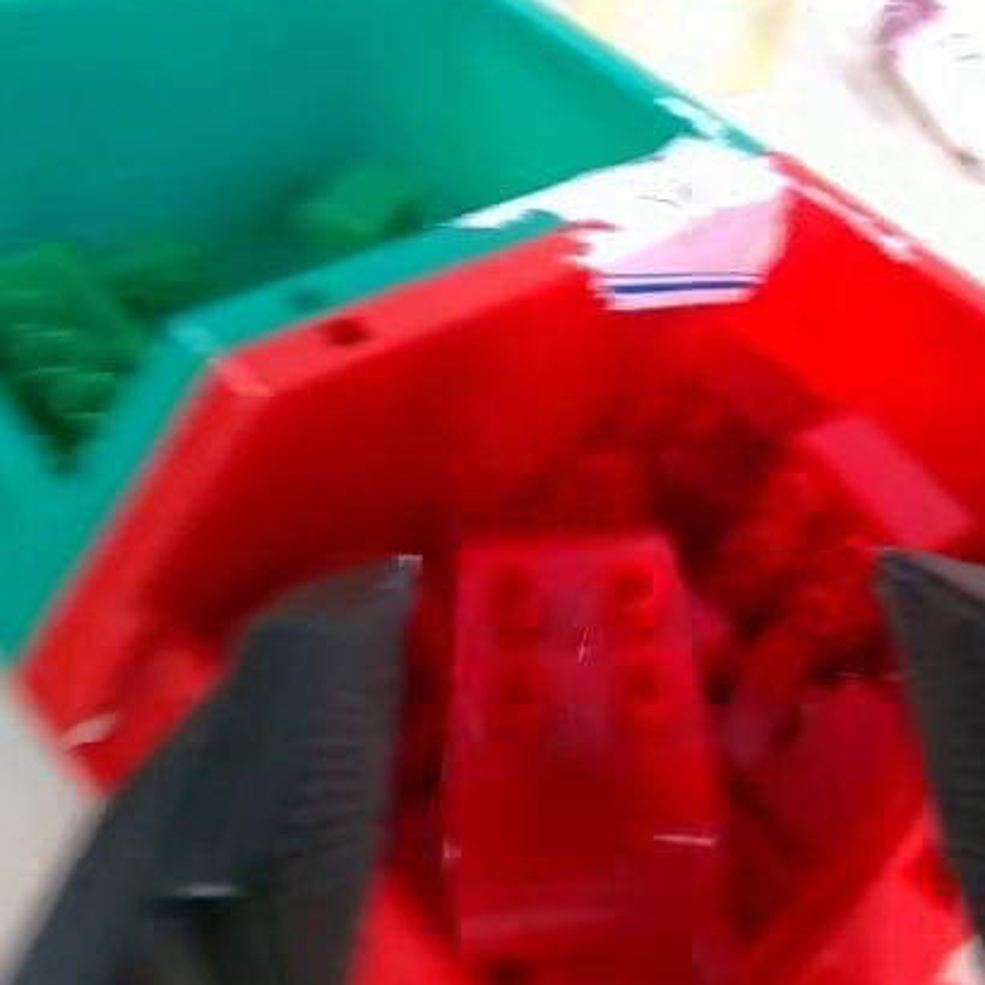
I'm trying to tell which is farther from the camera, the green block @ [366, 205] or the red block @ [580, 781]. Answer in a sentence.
Of the green block @ [366, 205] and the red block @ [580, 781], the one farther from the camera is the green block.
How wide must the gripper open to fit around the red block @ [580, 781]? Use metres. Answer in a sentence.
The estimated width of the red block @ [580, 781] is 0.034 metres.
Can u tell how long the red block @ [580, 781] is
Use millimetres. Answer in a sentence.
The physical length of the red block @ [580, 781] comes to roughly 56 millimetres.
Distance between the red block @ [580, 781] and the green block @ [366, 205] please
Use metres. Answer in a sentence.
In the real scene, the red block @ [580, 781] and the green block @ [366, 205] are separated by 0.184 metres, point to point.
